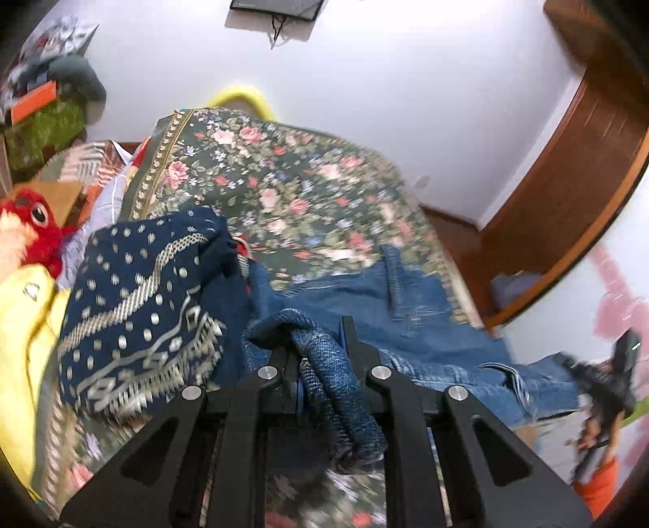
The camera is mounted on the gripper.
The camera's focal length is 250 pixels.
The folded navy patterned garment located at (142, 308) — depth in mm? Roughly is fine. 170 millimeters
Let me know the depth of the spot at (456, 185). Report lengths in mm. Roughly is fine. 1619 millimeters
Estimate the distance between the camera and the floral cover located at (292, 190). Report lengths in mm. Roughly is fine. 492 millimeters
Tell me if the blue denim jacket located at (405, 320) is farther away than the spot at (184, 297). yes
Which is closer to the camera if you compare the spot at (484, 108) and the spot at (233, 248)? the spot at (233, 248)
How far is the spot at (456, 185) located from the blue denim jacket located at (405, 320) in mm? Roughly is fine. 1697 millimeters
The spot at (228, 393) or the spot at (342, 141), which one's closer? the spot at (228, 393)
Estimate the camera's range to the spot at (519, 236). Report lengths in mm. Roughly is fine. 1491 millimeters
